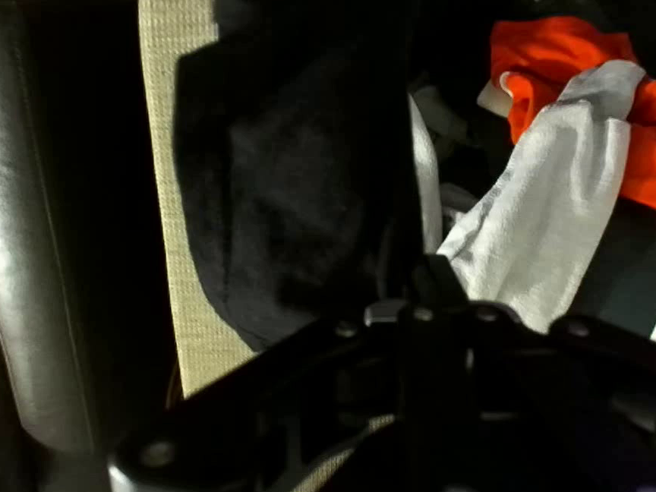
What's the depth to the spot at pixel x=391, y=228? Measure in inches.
Its depth is about 6.4 inches.
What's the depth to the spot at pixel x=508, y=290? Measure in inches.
Its depth is about 19.8 inches.
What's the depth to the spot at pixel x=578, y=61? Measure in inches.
Its depth is about 22.0 inches.
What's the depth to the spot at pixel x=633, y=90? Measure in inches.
Its depth is about 20.3 inches.
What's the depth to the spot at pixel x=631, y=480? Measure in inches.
Its depth is about 2.8 inches.
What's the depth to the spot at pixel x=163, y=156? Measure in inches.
Its depth is about 23.3 inches.
